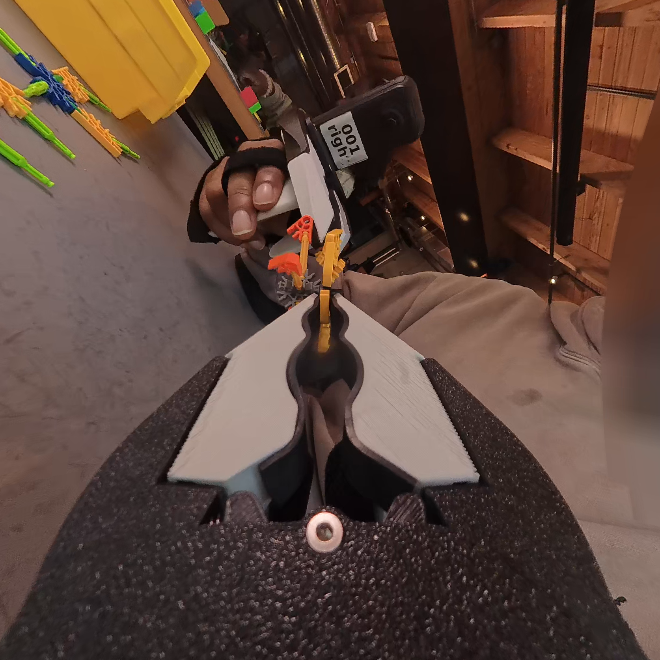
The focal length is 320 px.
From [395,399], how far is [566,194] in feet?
13.548

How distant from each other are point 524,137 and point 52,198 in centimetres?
484.0

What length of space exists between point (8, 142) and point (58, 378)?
0.146 metres

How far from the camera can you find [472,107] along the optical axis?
12.085ft

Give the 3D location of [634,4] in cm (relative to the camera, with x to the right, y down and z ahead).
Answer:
(200.0, -213.2, 208.0)

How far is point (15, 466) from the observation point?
0.342 ft

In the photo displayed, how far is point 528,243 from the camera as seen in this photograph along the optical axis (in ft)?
15.596

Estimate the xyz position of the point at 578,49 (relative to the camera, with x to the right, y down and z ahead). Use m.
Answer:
(1.853, -2.084, 2.360)

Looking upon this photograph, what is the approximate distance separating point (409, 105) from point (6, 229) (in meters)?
0.261

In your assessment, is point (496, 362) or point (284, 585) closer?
point (284, 585)

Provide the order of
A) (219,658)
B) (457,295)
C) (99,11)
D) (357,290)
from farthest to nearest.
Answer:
1. (357,290)
2. (457,295)
3. (99,11)
4. (219,658)

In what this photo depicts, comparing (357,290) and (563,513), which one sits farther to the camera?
(357,290)

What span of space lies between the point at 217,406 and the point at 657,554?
296 mm

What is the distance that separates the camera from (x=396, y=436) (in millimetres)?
73

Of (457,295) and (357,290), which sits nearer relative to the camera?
(457,295)

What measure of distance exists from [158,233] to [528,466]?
0.302 m

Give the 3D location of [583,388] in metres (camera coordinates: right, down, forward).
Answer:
(0.228, 0.053, 0.284)

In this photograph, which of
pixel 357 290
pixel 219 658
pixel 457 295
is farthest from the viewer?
pixel 357 290

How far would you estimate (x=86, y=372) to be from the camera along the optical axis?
0.145 meters

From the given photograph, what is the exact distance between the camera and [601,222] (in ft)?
11.405

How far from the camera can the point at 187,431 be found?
74 mm

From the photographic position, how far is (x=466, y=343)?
13.82 inches

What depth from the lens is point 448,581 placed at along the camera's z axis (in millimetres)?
46
